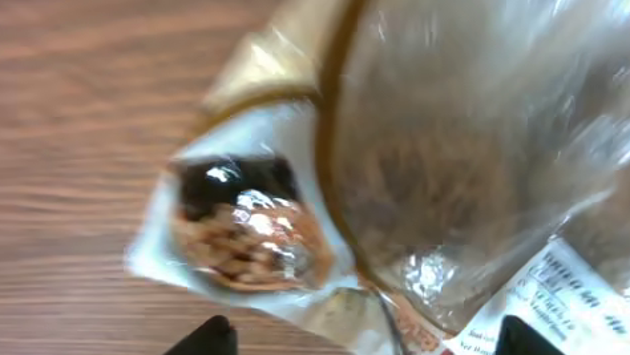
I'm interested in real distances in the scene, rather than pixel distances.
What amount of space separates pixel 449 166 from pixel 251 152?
5.0 centimetres

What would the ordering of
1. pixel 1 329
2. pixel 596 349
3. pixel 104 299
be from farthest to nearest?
pixel 1 329 > pixel 104 299 > pixel 596 349

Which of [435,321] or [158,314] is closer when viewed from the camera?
[435,321]

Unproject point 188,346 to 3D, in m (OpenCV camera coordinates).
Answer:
(-0.023, 0.030, 0.080)

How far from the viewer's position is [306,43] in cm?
10.6

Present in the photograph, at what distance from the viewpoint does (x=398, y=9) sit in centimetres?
9.7

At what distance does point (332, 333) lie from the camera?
5.29 inches

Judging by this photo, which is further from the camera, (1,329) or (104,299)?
(1,329)

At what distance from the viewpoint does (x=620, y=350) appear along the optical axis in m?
0.113

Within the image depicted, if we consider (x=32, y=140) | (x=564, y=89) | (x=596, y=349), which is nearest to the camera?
(x=564, y=89)

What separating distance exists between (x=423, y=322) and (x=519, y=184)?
0.051 metres

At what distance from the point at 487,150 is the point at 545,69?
0.023 m

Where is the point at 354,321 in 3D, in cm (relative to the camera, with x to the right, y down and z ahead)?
(1.2, 4.4, 13.1)

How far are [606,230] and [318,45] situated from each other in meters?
0.086

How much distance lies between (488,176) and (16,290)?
180 millimetres

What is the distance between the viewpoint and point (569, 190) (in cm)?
10.1

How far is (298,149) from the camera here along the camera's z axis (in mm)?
111

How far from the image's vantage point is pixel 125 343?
0.574 ft

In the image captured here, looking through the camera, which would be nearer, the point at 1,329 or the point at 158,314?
the point at 158,314

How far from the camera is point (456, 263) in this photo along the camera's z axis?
0.118 m

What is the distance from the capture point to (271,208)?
11.2cm

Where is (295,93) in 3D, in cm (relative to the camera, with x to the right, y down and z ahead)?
(-0.5, -2.1, 10.9)

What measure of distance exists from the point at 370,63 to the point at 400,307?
72 mm
